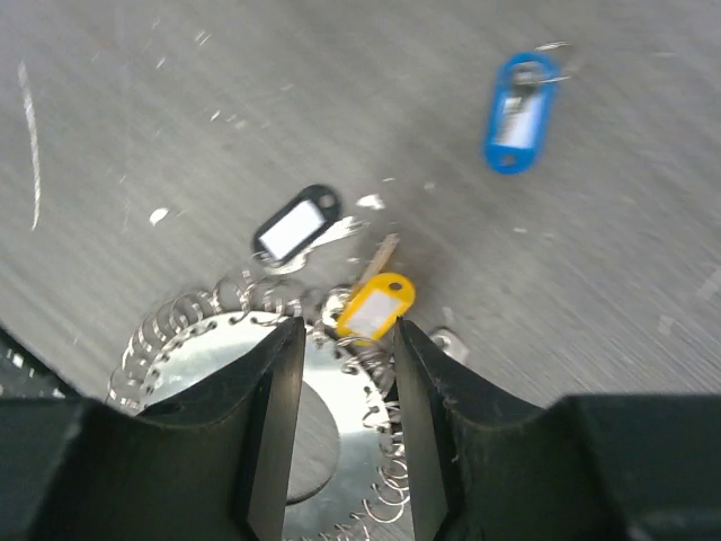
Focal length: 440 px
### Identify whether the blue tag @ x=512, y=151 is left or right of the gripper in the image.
right

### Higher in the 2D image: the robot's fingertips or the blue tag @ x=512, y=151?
the blue tag @ x=512, y=151

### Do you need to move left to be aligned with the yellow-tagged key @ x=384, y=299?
no

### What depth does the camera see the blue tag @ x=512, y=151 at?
7.4 in

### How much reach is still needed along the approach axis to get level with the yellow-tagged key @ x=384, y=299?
1.6 in

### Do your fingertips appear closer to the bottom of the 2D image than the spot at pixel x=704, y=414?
no

